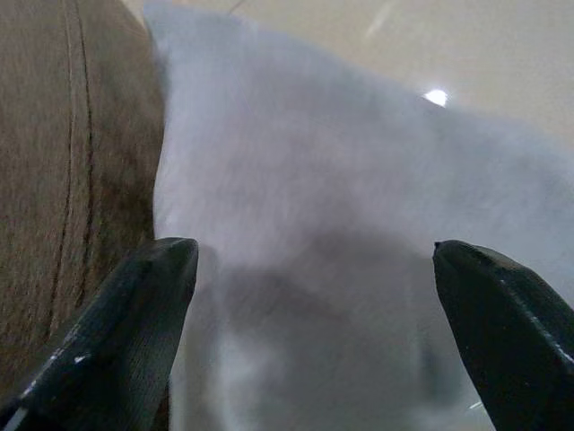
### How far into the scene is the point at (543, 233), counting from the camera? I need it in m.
0.124 m

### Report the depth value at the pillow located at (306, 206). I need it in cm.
12.4 cm

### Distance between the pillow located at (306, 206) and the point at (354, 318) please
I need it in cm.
4.0 cm

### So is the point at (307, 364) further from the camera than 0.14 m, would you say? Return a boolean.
False

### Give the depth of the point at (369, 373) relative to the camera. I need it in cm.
10.4 cm

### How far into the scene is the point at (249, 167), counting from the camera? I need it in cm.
13.3 cm

